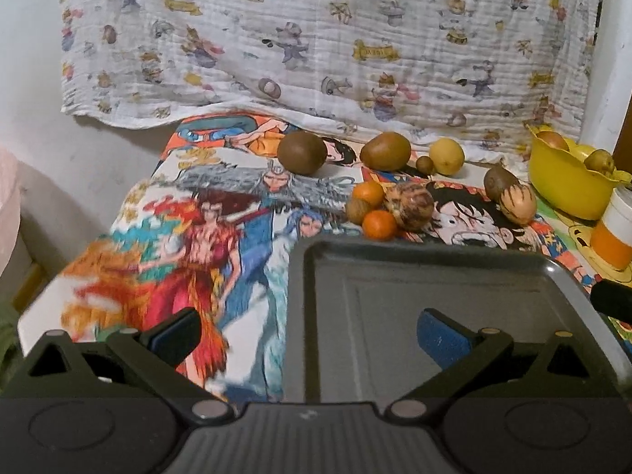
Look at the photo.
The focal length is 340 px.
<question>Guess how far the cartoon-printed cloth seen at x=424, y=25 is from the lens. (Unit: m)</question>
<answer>Around 0.426 metres.</answer>
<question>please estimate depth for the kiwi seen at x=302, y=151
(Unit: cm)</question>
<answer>The camera is 40.7 centimetres from the kiwi seen at x=302, y=151.</answer>
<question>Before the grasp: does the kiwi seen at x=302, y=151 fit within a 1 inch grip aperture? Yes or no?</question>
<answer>no</answer>
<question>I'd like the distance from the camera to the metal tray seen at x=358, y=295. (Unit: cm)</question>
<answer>About 26.2 centimetres from the camera.</answer>
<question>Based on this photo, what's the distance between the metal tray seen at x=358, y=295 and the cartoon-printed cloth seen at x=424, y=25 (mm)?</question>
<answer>Best guess: 419 millimetres.</answer>
